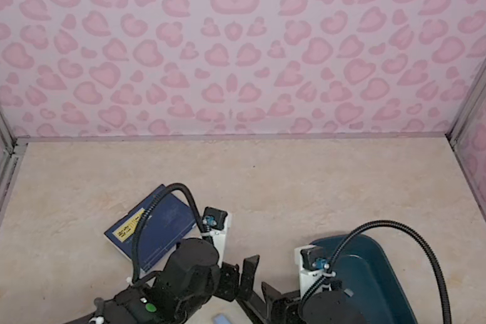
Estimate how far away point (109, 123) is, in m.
1.240
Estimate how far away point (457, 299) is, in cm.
94.0
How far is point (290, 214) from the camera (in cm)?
108.2
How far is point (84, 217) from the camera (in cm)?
108.1
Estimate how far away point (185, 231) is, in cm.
104.5
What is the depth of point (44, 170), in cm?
118.7
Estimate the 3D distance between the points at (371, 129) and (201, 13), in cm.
57.0
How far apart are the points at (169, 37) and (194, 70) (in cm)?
10.2
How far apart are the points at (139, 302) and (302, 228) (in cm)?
53.2
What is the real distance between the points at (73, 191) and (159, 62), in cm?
36.9
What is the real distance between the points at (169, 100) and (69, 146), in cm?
29.6
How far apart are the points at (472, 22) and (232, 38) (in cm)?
52.2
